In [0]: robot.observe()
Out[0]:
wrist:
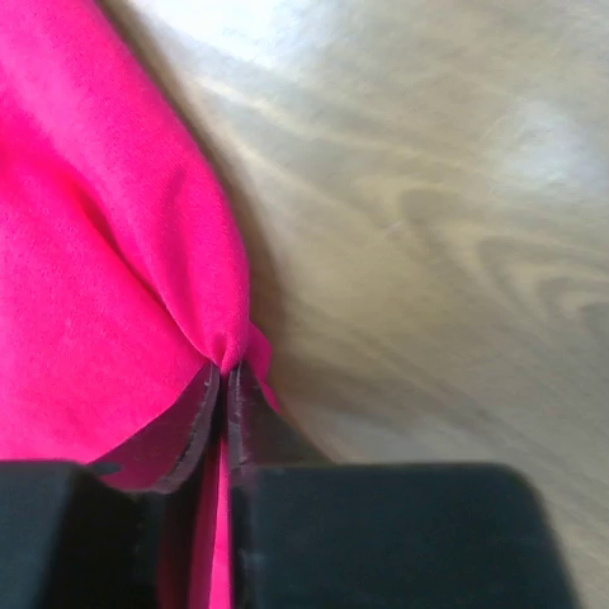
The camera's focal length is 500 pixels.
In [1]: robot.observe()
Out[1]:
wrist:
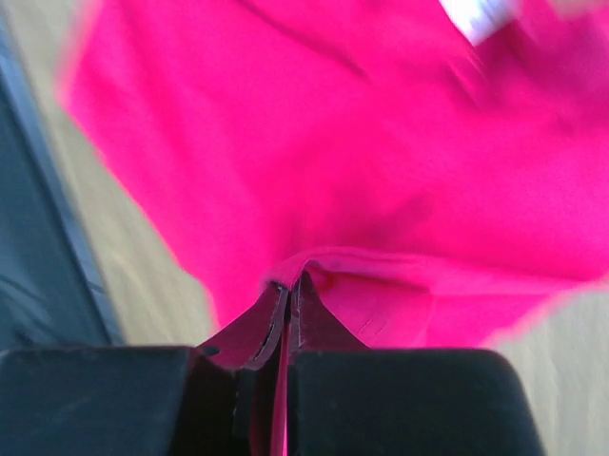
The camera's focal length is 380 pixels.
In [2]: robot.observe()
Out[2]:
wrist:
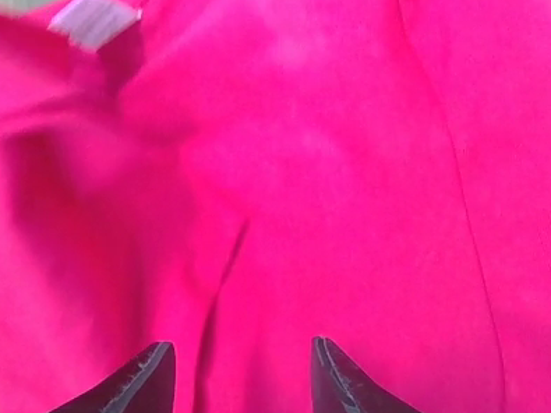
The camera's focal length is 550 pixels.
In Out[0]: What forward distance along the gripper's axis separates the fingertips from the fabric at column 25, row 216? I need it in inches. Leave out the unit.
1.6
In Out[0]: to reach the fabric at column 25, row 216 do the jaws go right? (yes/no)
No
